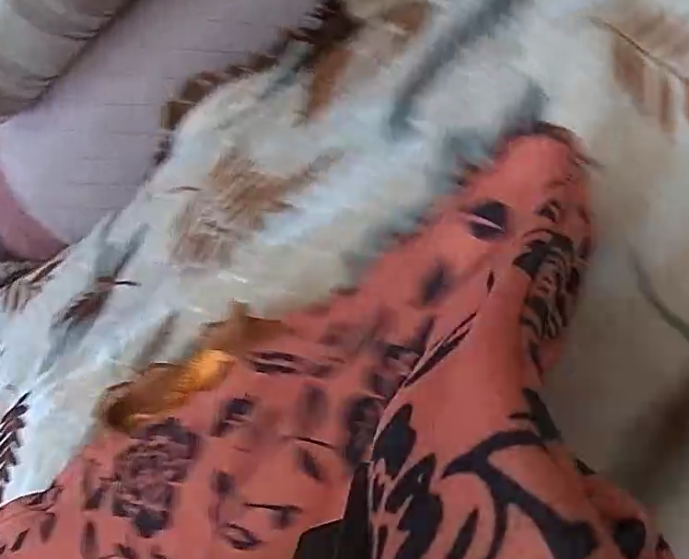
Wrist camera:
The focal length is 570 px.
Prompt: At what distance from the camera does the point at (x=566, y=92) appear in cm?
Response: 29.2 cm.

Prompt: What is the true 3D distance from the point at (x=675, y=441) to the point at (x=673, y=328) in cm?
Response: 4.7 cm.

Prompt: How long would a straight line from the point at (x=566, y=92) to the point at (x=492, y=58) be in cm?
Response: 9.6 cm.

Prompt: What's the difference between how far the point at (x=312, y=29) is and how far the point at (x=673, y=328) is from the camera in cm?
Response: 31.9 cm.

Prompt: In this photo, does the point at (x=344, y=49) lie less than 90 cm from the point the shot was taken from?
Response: Yes.

